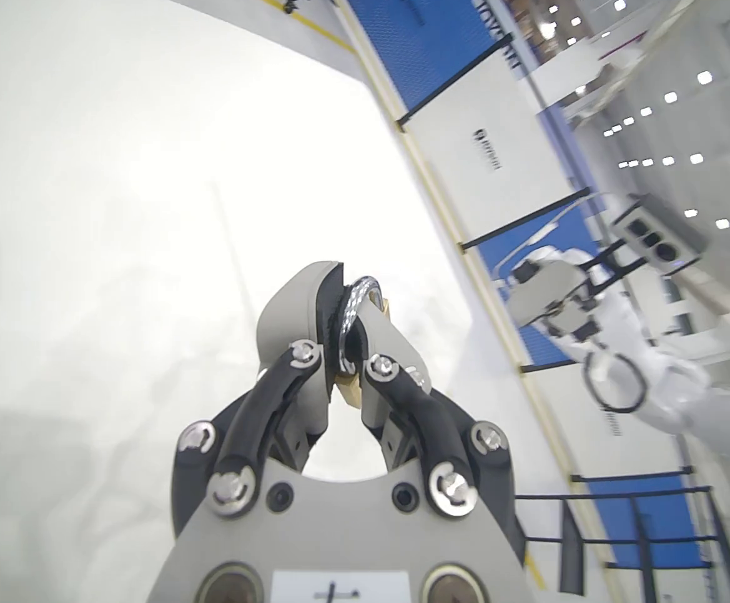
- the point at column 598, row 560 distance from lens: 3.28 m
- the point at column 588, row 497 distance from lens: 1.77 m
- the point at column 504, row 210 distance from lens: 2.95 m
